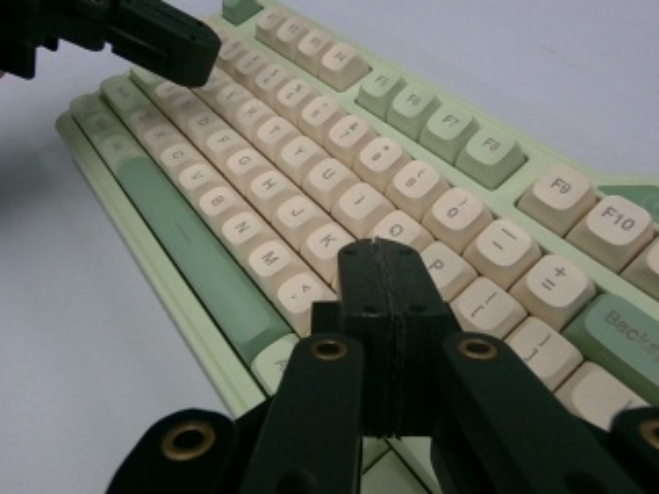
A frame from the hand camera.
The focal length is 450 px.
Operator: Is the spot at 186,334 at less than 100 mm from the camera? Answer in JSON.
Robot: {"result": false}
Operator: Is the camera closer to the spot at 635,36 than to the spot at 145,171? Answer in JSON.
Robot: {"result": false}
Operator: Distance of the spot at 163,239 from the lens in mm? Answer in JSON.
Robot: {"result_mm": 175}
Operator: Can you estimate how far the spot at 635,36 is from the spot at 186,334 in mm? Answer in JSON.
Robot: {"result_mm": 263}
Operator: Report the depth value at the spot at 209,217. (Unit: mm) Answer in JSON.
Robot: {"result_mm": 173}
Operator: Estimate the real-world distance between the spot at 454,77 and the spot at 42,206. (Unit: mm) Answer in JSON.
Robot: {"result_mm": 230}
